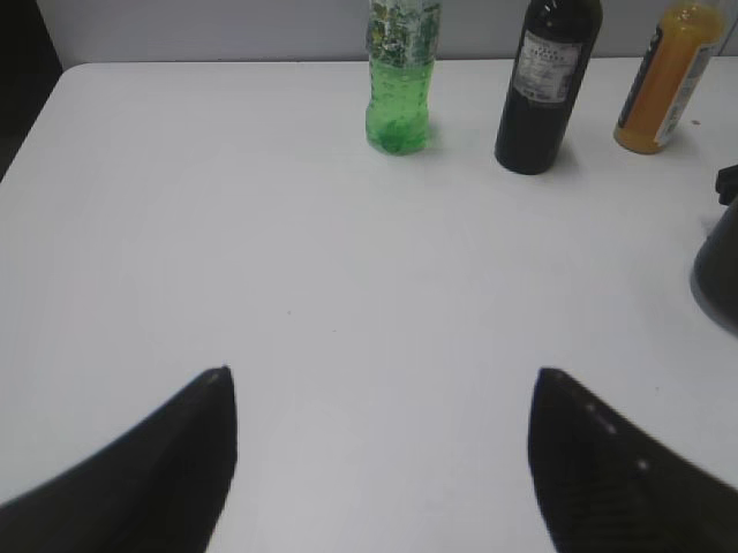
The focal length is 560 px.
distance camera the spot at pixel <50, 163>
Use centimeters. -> Around 49.7cm.
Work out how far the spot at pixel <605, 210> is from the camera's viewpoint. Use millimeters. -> Around 476mm.
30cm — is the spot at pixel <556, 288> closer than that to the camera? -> No.
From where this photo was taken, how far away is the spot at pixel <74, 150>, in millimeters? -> Around 511mm.
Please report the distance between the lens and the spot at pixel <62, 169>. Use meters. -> Around 0.491m.
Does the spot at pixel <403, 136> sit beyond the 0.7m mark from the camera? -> No.
